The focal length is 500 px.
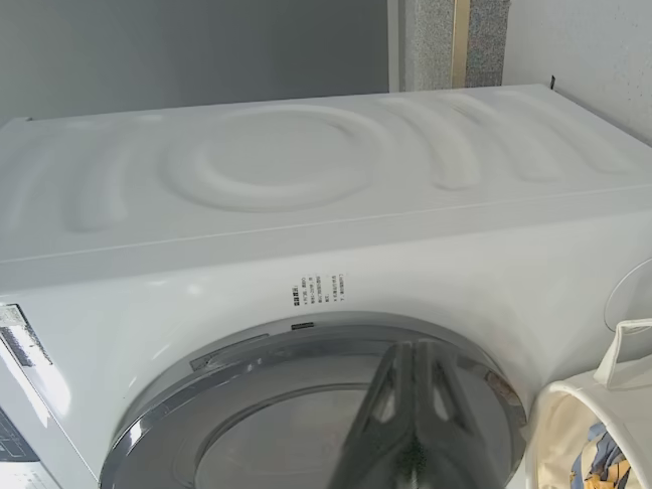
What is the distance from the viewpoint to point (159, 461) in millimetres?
520

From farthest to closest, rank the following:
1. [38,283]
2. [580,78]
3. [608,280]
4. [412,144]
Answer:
[580,78] > [412,144] > [608,280] > [38,283]

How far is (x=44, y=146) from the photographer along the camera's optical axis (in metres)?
0.62

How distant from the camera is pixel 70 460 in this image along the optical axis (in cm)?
52.5

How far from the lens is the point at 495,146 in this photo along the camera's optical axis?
0.58 metres

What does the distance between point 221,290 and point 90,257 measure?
104 mm

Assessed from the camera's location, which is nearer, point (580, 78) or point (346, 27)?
point (580, 78)

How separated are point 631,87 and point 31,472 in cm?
85.2

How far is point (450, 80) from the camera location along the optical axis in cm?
104.9

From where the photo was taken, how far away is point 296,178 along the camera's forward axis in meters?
0.52

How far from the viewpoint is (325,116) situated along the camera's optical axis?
0.68 metres

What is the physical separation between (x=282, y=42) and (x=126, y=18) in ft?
1.08

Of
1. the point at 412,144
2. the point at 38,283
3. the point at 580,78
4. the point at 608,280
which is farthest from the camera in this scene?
the point at 580,78

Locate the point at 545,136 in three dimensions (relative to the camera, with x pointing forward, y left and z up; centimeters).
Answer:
(60.5, -27.7, 13.9)

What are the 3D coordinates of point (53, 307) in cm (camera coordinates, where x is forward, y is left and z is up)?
(44.2, 21.8, -5.2)

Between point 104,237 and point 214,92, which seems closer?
point 104,237

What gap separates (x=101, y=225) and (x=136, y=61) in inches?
34.83

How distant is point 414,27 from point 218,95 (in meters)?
0.49

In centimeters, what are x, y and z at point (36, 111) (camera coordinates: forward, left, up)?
(122.4, 62.5, 28.9)

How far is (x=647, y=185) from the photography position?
0.48 metres

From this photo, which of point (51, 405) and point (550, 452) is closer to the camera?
point (51, 405)

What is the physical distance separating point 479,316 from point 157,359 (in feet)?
1.04

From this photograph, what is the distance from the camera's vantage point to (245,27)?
47.91 inches
